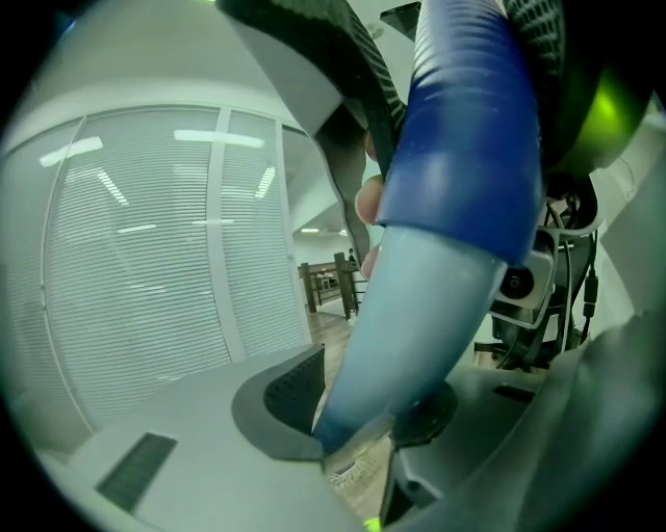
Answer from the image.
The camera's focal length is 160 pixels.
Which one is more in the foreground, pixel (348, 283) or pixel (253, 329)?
Pixel (253, 329)
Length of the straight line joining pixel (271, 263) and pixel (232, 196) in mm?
Roughly 503 millimetres
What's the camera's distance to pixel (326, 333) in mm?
Roughly 2631 millimetres
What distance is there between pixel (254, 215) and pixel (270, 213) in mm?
Roughly 111 millimetres
